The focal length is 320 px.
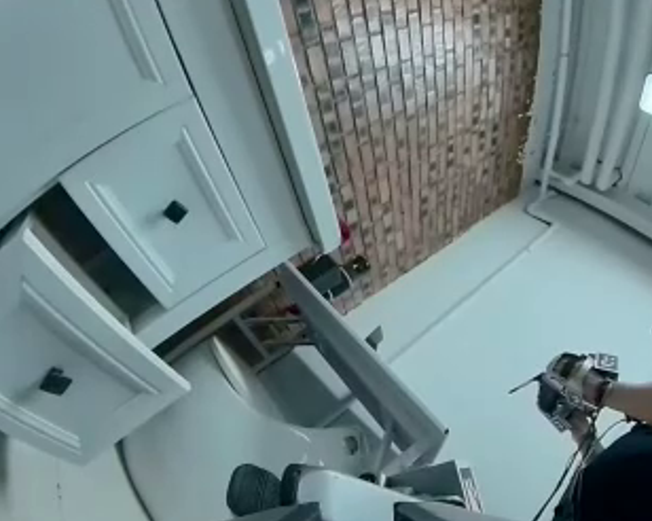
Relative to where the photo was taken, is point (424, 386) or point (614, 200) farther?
point (614, 200)

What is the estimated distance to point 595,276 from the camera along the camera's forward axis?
1.407 meters

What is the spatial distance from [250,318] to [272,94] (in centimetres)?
82.7

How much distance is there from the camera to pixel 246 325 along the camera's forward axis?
45.12 inches

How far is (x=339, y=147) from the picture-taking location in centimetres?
116.1

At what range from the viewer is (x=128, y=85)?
390mm

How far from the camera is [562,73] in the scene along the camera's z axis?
1.463 metres

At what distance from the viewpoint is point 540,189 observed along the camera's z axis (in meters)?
1.903

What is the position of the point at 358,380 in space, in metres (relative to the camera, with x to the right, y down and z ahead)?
(0.096, 0.357, 0.908)

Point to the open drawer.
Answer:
[37, 354]

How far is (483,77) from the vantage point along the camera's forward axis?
1357 millimetres

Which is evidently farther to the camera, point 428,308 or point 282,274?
point 428,308

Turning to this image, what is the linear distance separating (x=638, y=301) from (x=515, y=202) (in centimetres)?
100.5

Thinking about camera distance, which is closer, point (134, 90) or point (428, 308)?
point (134, 90)

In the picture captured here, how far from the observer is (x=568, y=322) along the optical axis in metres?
1.255

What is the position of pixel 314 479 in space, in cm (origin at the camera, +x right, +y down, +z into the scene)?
(-0.6, 8.0, 10.0)

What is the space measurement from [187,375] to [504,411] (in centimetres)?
115.5

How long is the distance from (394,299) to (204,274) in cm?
119.0
